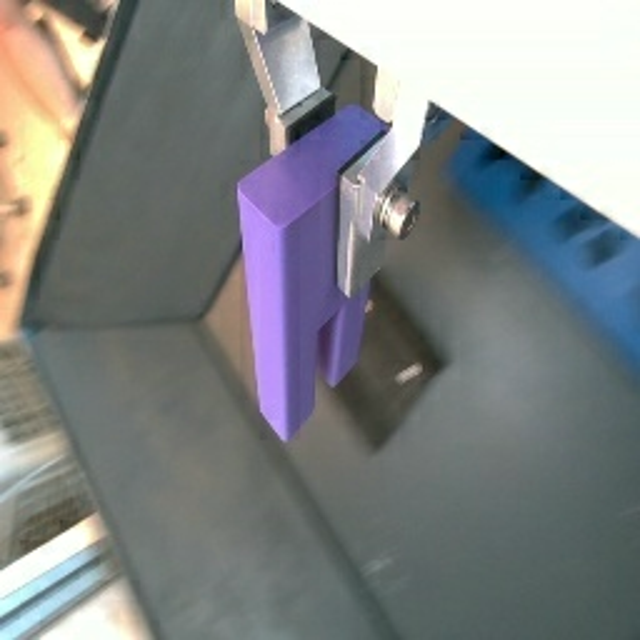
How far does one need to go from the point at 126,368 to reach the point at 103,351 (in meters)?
0.040

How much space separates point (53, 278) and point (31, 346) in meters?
0.078

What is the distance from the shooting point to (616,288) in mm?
307

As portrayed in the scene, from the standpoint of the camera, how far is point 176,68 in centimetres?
43.8

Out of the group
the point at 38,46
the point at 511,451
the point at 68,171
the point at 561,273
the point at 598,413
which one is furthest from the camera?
the point at 38,46

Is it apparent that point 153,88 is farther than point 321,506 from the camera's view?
No

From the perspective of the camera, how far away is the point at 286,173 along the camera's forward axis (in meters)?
0.119

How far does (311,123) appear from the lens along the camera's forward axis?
0.426 feet

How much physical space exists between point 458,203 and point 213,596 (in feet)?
1.415

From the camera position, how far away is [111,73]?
0.434 m

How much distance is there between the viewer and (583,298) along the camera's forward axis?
1.041 ft

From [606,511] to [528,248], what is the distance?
0.200 m

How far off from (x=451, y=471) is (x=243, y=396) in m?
0.280

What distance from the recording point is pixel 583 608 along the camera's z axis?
0.370 meters

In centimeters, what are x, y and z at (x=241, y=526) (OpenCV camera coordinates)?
(-8.9, 19.3, 48.3)

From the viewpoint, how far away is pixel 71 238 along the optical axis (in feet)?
1.658

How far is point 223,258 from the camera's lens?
0.540m

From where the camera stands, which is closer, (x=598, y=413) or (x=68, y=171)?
(x=598, y=413)

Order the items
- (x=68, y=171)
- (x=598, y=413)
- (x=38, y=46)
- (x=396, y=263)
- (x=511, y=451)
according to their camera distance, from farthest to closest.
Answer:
(x=38, y=46) → (x=68, y=171) → (x=396, y=263) → (x=511, y=451) → (x=598, y=413)

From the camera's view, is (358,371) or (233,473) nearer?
(358,371)

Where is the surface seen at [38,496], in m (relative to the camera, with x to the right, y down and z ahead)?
(-0.612, 0.296, 0.862)

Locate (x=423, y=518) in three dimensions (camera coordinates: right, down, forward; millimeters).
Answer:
(125, 169, 439)

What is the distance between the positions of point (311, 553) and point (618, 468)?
329 mm
